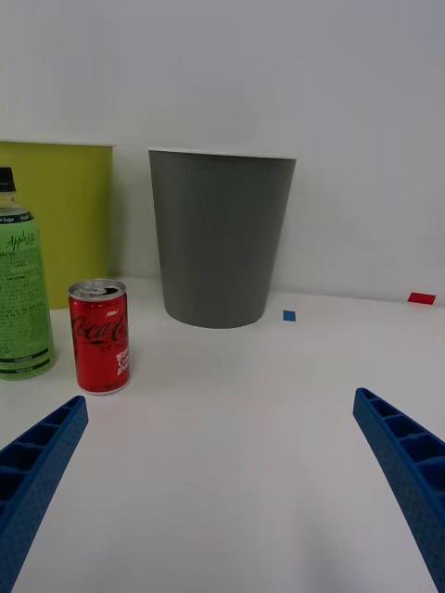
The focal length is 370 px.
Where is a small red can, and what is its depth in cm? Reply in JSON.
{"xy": [99, 336], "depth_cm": 33.2}
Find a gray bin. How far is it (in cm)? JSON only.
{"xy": [222, 241], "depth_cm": 45.8}
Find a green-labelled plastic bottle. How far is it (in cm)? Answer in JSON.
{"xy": [20, 296], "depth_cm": 34.2}
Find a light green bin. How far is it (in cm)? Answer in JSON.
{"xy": [65, 214], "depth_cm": 48.8}
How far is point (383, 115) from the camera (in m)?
0.55
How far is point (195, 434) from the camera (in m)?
0.32
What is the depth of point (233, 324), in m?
0.52
